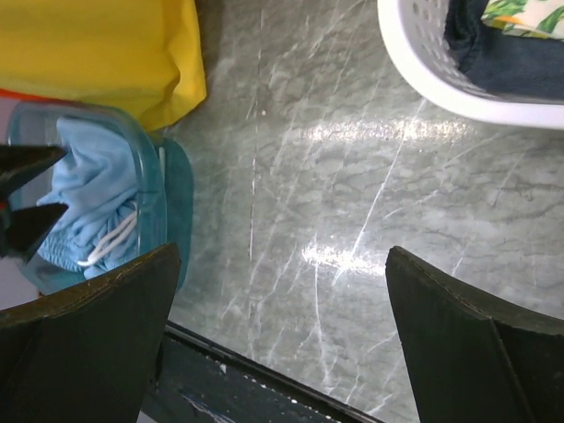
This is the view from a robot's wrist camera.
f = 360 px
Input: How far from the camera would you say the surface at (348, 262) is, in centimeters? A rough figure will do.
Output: 31 centimeters
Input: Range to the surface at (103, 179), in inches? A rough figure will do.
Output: 18 inches
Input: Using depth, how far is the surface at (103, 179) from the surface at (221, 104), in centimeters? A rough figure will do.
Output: 18 centimeters
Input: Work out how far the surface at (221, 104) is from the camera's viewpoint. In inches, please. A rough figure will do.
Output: 15 inches
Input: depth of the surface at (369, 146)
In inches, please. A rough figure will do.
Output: 11 inches
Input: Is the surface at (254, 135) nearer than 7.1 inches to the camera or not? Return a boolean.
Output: false
